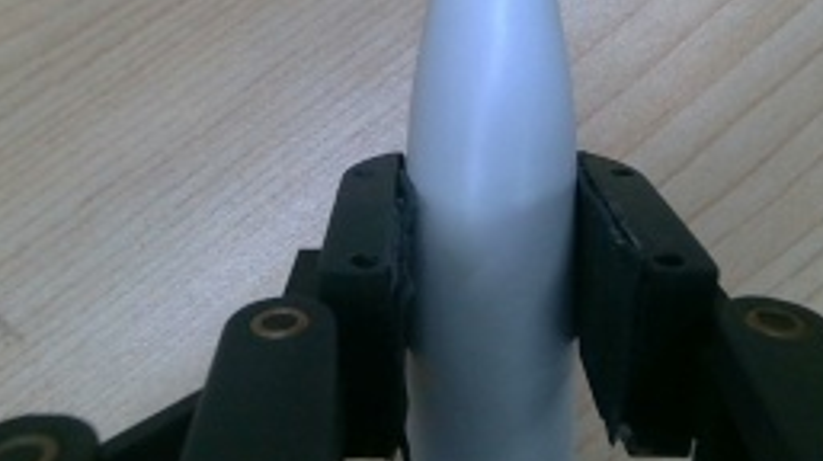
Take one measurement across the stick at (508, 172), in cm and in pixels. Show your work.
Actual size ≈ 2.2 cm
Edges: (408, 172), (574, 172)
Size in the image = 574 - 408 = 166 px
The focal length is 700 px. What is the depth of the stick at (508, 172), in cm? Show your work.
Depth = focal length * actual size / size in the image = 700 * 2.2 / 166 = 9.3 cm
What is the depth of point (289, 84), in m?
0.144
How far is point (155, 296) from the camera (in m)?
0.142
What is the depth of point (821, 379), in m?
0.062
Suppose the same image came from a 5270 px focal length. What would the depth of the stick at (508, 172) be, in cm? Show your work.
Depth = focal length * actual size / size in the image = 5270 * 2.2 / 166 = 69.8 cm
